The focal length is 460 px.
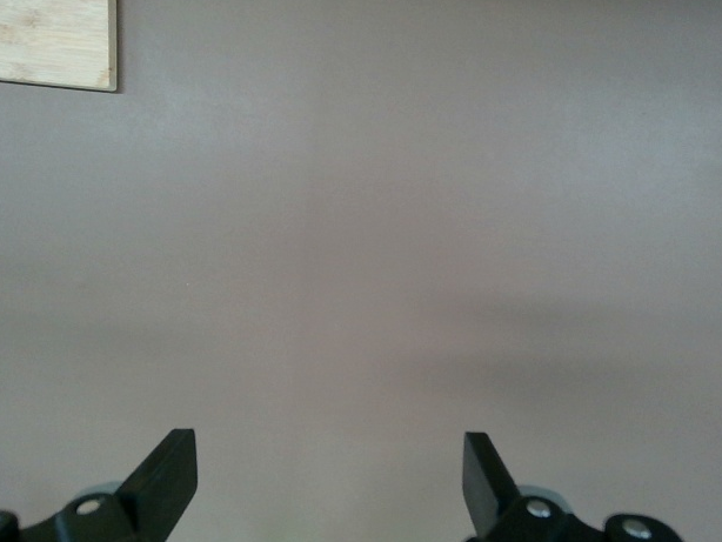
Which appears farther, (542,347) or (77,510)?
(542,347)

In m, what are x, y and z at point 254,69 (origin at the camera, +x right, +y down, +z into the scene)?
(-0.122, -0.231, 0.524)

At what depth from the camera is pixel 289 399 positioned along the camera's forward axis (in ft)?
1.97

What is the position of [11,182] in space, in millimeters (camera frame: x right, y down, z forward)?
(-421, -106, 548)

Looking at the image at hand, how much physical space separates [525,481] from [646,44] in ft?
1.87

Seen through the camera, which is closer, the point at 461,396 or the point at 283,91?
the point at 283,91

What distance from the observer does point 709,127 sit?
53.3cm

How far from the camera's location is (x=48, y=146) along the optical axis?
0.54 meters

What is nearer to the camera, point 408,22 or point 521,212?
point 408,22

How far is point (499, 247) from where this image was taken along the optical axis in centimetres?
56.2

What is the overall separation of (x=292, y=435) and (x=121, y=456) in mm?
236

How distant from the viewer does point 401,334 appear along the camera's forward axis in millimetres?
583

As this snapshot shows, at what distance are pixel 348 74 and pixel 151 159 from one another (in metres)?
0.25

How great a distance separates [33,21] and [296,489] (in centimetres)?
64.7

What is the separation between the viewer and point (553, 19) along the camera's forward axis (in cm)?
51.2

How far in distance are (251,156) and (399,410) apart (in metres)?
0.37

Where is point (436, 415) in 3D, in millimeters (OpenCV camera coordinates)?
(101, 193, 603)

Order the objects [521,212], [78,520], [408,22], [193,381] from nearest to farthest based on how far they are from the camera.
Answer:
[78,520]
[408,22]
[521,212]
[193,381]

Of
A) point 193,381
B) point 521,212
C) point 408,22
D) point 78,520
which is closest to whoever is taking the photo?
point 78,520

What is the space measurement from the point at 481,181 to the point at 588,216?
0.14m

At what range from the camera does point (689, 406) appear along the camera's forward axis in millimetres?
599

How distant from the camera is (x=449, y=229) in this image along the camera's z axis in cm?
55.8

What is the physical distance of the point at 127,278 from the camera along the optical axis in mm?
570
